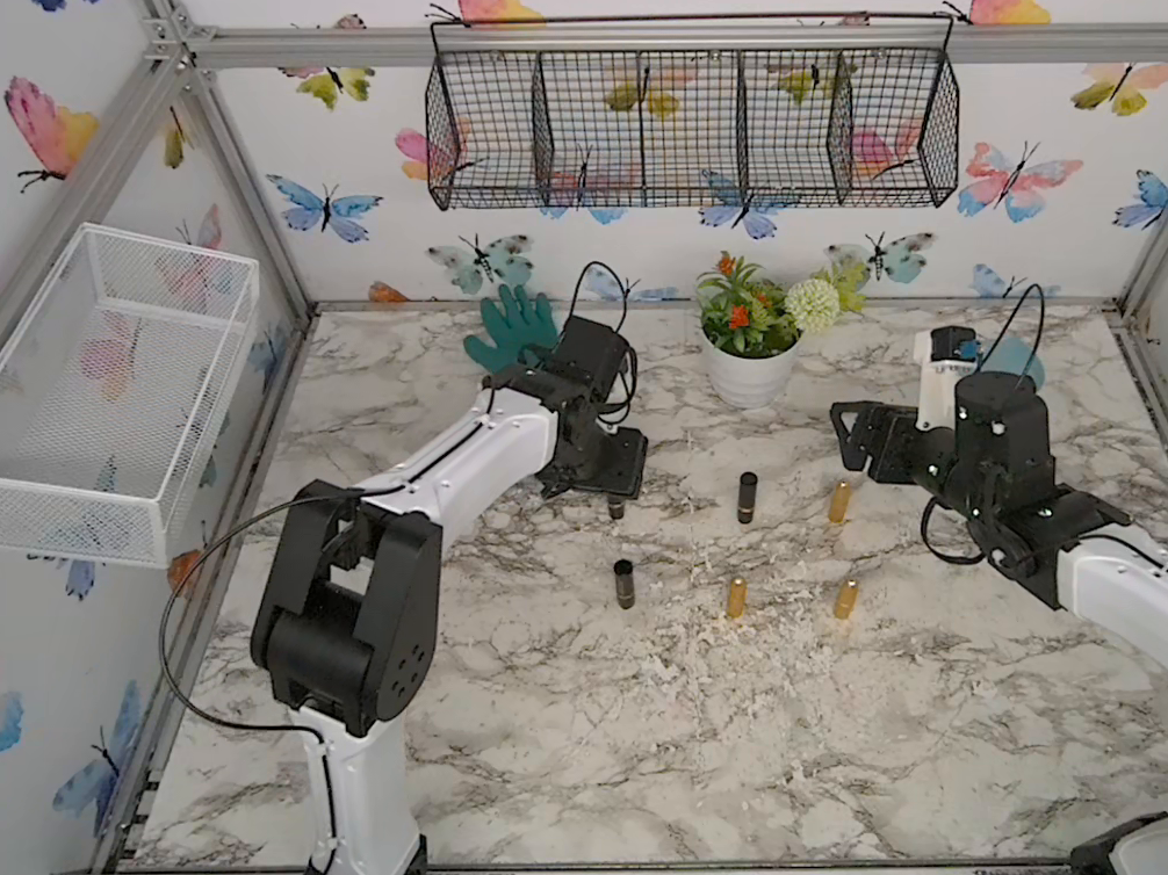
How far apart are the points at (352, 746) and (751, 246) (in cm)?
84.0
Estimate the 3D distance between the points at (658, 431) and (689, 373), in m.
0.102
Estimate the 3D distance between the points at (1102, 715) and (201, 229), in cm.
113.3
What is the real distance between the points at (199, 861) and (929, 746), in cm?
68.6
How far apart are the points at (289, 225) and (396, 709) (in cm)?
83.0
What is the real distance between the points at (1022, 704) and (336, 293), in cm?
102.0
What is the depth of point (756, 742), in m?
0.861
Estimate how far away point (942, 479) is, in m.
0.728
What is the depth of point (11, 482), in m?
0.596
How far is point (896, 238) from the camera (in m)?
1.201
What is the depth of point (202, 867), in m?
0.791
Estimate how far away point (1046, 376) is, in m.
1.143
